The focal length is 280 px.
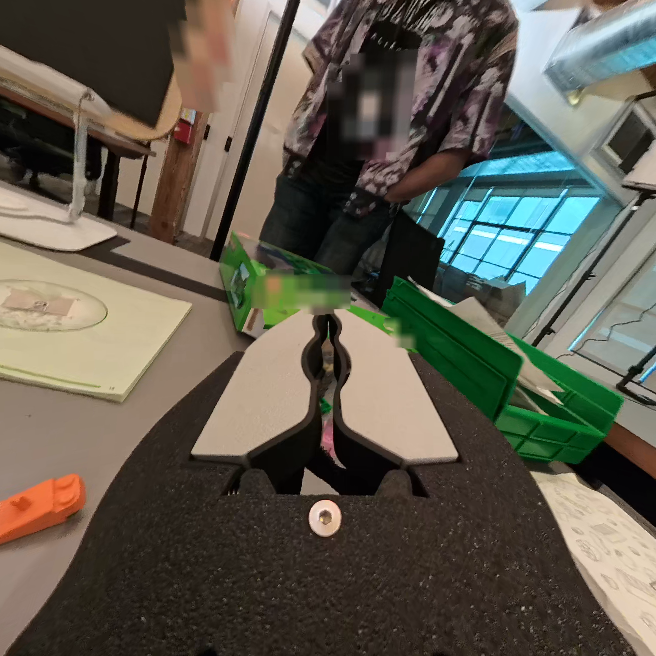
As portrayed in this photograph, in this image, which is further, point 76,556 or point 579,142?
point 579,142

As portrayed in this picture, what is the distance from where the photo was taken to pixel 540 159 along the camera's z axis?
3601 millimetres

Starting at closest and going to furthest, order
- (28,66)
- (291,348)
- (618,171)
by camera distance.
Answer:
1. (291,348)
2. (28,66)
3. (618,171)

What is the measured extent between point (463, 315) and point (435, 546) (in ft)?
1.081

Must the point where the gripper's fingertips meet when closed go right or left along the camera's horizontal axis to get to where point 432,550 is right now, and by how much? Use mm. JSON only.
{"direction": "right", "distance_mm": 17}

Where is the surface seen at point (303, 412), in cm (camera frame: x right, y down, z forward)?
(-0.7, 2.3, 7.3)

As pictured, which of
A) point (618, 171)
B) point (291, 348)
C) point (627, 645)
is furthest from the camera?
point (618, 171)

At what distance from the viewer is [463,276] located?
4.376 m

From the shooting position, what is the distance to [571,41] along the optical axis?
216.4 centimetres

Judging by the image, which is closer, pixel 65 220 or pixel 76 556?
pixel 76 556

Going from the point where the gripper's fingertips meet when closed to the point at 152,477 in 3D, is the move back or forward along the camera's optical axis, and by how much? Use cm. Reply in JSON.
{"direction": "back", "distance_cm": 8.4}

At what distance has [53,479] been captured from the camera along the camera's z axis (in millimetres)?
123

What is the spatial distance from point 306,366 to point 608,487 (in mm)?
559

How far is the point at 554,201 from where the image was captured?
4.119m

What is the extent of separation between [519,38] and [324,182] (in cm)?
267.8

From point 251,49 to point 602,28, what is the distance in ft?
9.698

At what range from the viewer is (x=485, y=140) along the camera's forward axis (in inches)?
31.73

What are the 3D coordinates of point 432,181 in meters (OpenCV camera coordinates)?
(0.325, -0.457, 0.860)

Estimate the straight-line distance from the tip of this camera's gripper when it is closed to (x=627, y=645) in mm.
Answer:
125

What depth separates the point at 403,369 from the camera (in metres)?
0.088

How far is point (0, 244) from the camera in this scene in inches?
10.95

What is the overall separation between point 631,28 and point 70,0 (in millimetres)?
3208

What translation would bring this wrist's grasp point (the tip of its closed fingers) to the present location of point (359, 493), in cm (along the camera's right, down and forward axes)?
(2.0, 11.8, 3.7)

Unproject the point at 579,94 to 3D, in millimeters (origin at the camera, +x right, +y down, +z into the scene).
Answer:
(2238, -2074, 2444)

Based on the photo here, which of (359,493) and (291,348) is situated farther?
(359,493)

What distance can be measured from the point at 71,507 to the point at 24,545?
0.66 inches

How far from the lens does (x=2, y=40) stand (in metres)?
0.275
